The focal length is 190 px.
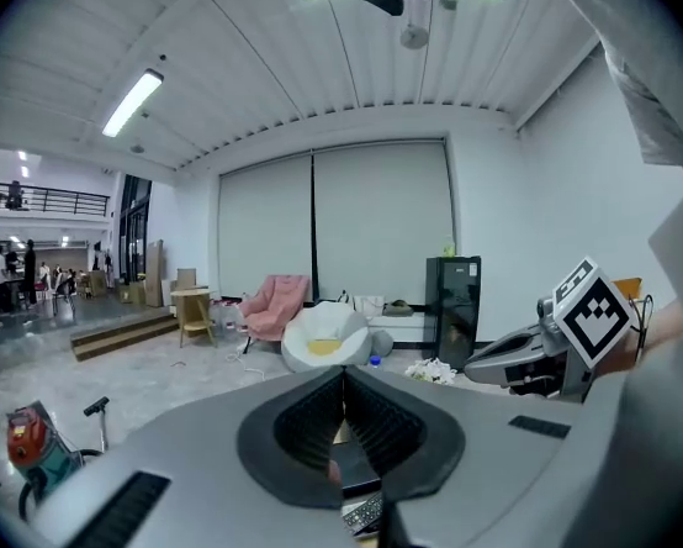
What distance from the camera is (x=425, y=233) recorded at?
2.072m

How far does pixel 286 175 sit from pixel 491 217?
8.727 ft

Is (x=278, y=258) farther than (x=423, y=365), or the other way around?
(x=278, y=258)

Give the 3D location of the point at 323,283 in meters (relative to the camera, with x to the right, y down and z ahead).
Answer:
(-0.234, 0.122, 2.423)

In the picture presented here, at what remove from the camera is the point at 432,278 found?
63.68 inches

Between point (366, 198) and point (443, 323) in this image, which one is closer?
point (443, 323)

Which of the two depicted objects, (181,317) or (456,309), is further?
(181,317)

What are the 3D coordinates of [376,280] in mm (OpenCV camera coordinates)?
(428, 83, 2245)

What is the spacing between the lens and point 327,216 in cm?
234.3

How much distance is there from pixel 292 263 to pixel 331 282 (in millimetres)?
588

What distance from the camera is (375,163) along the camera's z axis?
2.148m

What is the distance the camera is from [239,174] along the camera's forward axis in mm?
2605

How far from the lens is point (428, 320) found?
68.63 inches

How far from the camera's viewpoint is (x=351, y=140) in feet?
6.995

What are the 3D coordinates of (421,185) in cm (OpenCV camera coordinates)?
(96.5, -107.4, 204.6)

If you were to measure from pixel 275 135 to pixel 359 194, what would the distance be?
1.423 metres

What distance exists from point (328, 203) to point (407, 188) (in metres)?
1.006

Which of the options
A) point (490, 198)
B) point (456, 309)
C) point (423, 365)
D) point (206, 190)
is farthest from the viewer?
point (206, 190)

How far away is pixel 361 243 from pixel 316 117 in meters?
1.752

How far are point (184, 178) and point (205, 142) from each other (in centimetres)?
104.9

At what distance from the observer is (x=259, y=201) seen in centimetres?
254.4

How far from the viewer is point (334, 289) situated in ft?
7.838

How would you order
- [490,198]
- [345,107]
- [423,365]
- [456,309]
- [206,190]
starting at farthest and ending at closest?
[206,190]
[345,107]
[490,198]
[456,309]
[423,365]
